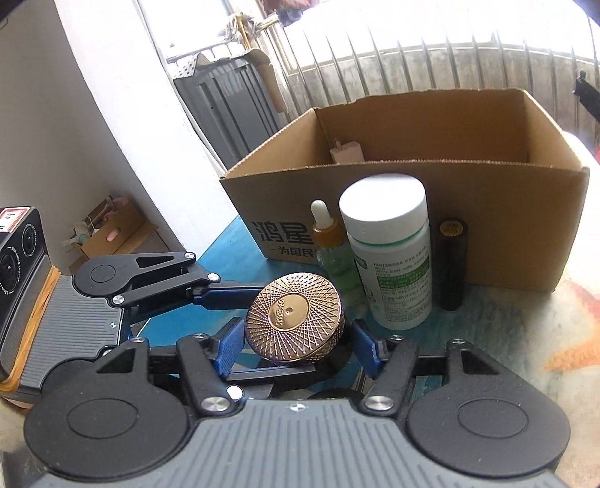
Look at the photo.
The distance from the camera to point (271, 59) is 169.5 cm.
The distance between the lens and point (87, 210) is 107.1 cm.
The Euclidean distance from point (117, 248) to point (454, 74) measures 195.8 cm.
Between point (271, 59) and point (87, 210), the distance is 160.3 cm.
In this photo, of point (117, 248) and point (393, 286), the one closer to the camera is point (393, 286).
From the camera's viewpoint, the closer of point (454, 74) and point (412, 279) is point (412, 279).
